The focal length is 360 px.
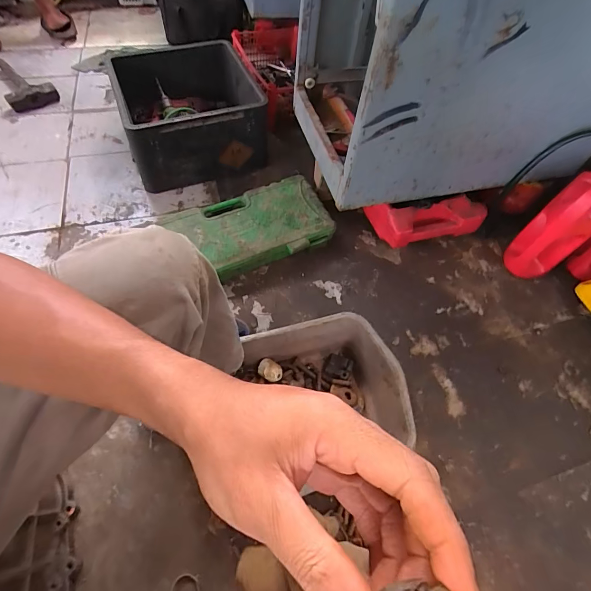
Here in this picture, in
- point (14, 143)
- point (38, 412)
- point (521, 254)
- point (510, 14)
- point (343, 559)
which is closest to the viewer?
point (343, 559)

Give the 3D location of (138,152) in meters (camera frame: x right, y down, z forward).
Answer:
(-0.400, -0.367, 0.857)

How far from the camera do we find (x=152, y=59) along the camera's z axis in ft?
3.188

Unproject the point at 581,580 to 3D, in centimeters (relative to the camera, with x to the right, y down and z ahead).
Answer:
(45.6, 44.6, 63.6)

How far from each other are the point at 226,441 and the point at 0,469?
0.252m

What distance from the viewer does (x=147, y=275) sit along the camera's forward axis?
29.0 cm

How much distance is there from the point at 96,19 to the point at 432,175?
1.591 metres

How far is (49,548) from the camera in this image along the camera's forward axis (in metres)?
0.554

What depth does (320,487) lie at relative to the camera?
199 millimetres

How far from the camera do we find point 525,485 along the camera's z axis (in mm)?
697

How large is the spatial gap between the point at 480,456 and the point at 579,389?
28.2 centimetres

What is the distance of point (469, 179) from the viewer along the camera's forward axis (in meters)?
0.755

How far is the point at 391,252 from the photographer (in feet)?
3.081

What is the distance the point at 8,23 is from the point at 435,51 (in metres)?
1.652

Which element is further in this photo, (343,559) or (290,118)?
(290,118)

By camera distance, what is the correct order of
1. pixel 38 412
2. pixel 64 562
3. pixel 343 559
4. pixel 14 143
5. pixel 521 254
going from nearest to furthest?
pixel 343 559 < pixel 38 412 < pixel 64 562 < pixel 521 254 < pixel 14 143

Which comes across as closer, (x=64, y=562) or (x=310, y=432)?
(x=310, y=432)

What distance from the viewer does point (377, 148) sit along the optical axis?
2.067 feet

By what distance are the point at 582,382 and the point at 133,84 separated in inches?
53.07

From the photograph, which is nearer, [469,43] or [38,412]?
[38,412]

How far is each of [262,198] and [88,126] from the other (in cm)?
62.9

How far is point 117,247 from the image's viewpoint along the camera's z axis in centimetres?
29.5

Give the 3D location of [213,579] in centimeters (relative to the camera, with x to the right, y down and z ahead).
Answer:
(-12.5, 42.2, 59.7)
